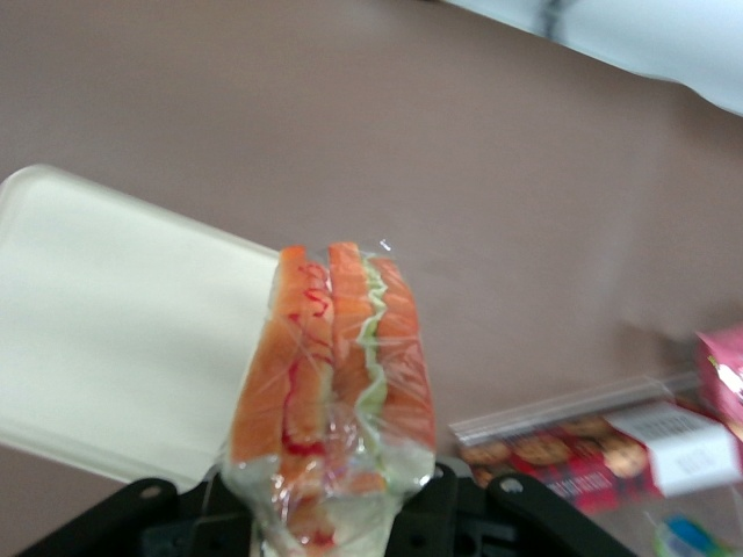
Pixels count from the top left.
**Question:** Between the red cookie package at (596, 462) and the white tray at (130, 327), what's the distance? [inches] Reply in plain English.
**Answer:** The distance is about 18.0 inches.

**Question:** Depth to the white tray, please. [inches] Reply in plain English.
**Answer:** About 18.0 inches.

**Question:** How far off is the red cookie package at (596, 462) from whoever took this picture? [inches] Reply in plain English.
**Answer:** Its depth is about 14.6 inches.

